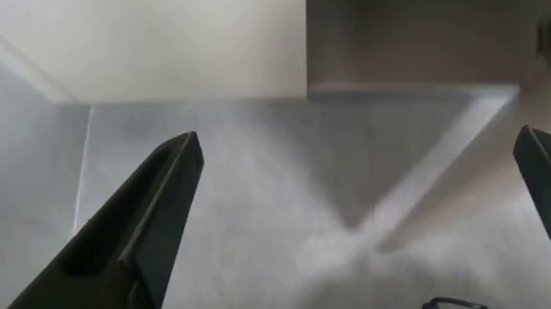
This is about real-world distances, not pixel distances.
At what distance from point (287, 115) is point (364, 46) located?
7.85 inches

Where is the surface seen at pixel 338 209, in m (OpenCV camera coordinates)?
(0.117, 0.102, 0.767)

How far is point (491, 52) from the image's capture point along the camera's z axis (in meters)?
0.68

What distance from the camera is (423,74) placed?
68.4cm

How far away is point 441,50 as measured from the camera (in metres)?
0.69

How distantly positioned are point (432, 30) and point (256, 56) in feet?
1.09

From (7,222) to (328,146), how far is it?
1.684 ft

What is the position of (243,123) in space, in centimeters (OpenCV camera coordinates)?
(-5.8, -5.8, 81.5)

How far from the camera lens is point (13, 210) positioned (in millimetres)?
644

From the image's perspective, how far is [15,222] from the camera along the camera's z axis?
25.37 inches

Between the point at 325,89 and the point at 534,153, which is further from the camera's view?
the point at 325,89

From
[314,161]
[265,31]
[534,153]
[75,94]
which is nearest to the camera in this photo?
[534,153]

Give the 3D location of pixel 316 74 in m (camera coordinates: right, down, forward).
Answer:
(0.068, -0.130, 0.689)

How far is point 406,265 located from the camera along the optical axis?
0.73m

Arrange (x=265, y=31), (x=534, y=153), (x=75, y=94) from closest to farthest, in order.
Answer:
(x=534, y=153)
(x=265, y=31)
(x=75, y=94)

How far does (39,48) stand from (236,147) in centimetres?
35.4

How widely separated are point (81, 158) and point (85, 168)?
0.02 m

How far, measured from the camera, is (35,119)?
2.245 ft

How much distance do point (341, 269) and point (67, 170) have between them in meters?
0.51

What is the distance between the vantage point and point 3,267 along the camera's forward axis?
621mm

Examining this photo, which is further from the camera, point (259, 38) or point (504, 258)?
point (504, 258)

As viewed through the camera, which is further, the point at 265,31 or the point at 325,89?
the point at 325,89

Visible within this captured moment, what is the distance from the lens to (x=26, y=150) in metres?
0.67
